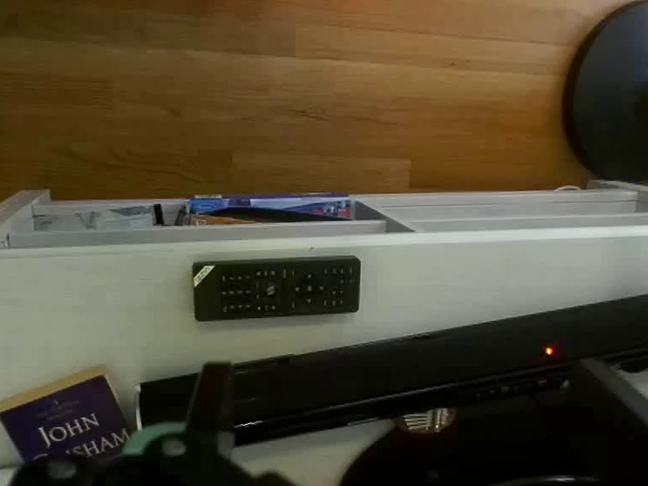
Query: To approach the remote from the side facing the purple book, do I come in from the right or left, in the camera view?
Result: Left
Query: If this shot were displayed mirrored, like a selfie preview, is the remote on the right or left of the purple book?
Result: Left
